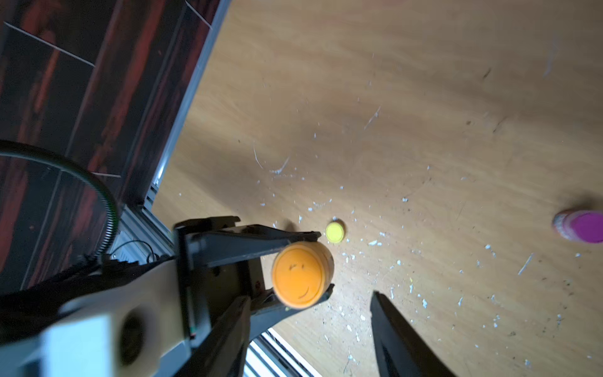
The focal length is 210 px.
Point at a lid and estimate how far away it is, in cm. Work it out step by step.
Pixel: (302, 274)
Endpoints: (272, 274), (325, 278)
Apparent size = sqrt((325 - 272)^2 + (278 - 274)^2) = 53 px
Real size: about 3.1 cm
Distance = focal length * real size / apparent size = 210 * 3.1 / 53 = 12.3 cm
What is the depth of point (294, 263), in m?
0.120
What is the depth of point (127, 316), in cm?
8.1
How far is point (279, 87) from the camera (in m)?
0.443
